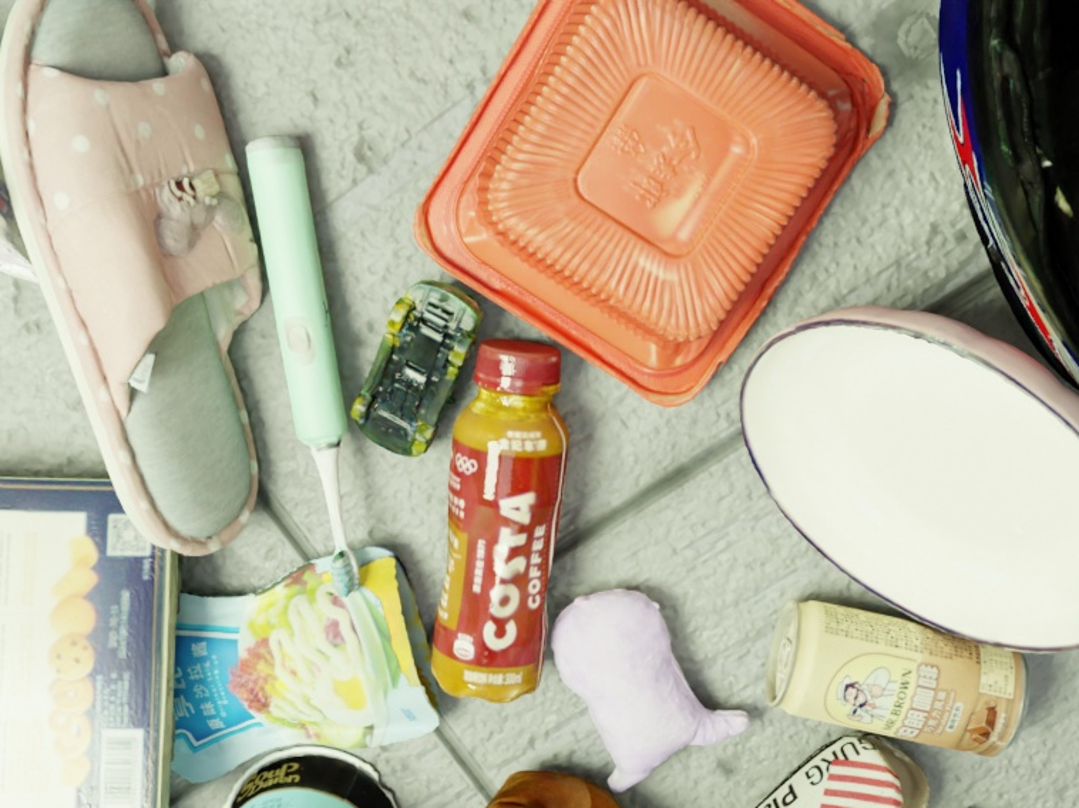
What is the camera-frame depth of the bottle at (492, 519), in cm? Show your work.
Edge pixels: (519, 340), (485, 700)
True size parallel to the image plane: about 17.8 cm
Size in the image = sqrt((519 - 485)^2 + (700 - 340)^2) = 362 px
Focal length: about 1310 px
Distance = focal length * true size / size in the image = 1310 * 17.8 / 362 = 64.4 cm
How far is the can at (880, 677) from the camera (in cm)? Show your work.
Edge pixels: (770, 648), (1025, 705)
True size parallel to the image plane: about 12.9 cm
Size in the image = sqrt((1025 - 770)^2 + (705 - 648)^2) = 261 px
Distance = focal length * true size / size in the image = 1310 * 12.9 / 261 = 64.7 cm
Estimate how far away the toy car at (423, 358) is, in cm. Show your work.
Edge pixels: (451, 283), (381, 447)
True size parallel to the image plane: about 8.7 cm
Size in the image = sqrt((451 - 381)^2 + (447 - 283)^2) = 178 px
Distance = focal length * true size / size in the image = 1310 * 8.7 / 178 = 64.0 cm
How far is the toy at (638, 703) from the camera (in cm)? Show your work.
Edge pixels: (584, 595), (666, 760)
True size parallel to the image plane: about 9.5 cm
Size in the image = sqrt((666 - 584)^2 + (760 - 595)^2) = 184 px
Distance = focal length * true size / size in the image = 1310 * 9.5 / 184 = 67.6 cm
